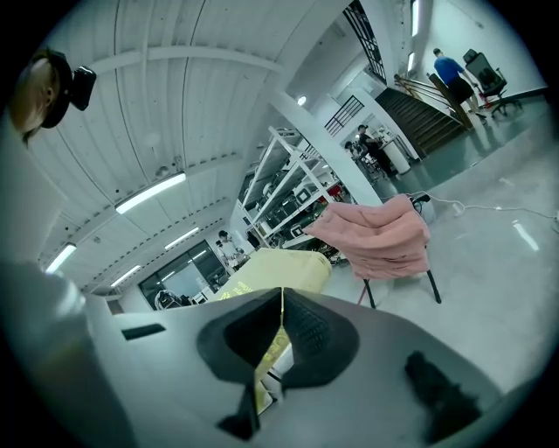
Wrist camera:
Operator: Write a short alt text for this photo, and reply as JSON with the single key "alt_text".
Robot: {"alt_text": "Tilted fisheye view from a gripper in a large workshop-like room, with furniture, shelving and several people in the background"}
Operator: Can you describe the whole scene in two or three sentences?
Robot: This is a tilted fisheye view of a large indoor space with a pale ribbed ceiling, strip lights and a smooth, shiny floor. Dark gripper fingers point into the middle of the view, with a pale yellow object and a pink-covered chair beyond them. Farther back there are loaded white shelves, a staircase and several people, one of them in a blue top near an office chair.
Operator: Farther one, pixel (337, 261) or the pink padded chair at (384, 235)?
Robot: pixel (337, 261)
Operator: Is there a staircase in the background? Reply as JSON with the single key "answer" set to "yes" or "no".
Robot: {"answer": "yes"}
